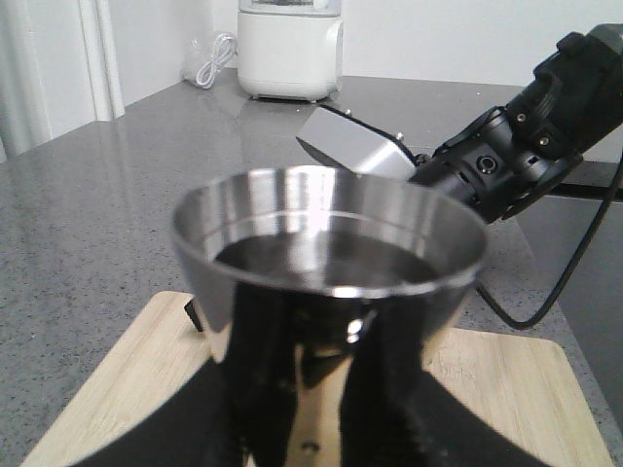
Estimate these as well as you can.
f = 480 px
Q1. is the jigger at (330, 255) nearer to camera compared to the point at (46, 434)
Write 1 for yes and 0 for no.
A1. 1

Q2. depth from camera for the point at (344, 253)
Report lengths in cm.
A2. 12.6 cm.

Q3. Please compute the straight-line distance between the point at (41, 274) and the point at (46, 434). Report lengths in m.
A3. 0.184 m.

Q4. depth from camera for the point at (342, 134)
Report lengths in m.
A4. 0.241 m.

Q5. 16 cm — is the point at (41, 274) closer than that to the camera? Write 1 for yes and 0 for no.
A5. 0

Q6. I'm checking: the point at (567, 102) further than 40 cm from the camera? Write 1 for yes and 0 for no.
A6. 0

